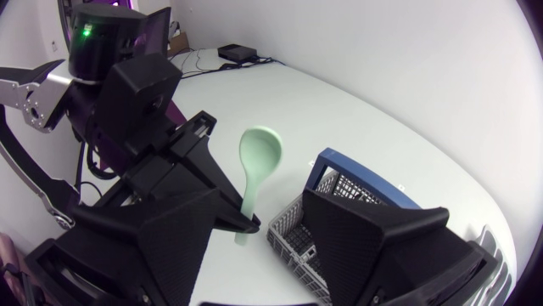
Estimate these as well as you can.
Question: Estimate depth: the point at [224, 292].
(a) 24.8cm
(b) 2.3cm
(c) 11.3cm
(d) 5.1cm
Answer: a

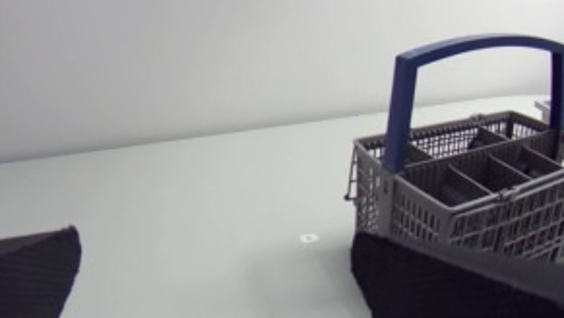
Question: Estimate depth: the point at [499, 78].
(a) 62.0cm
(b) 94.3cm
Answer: b

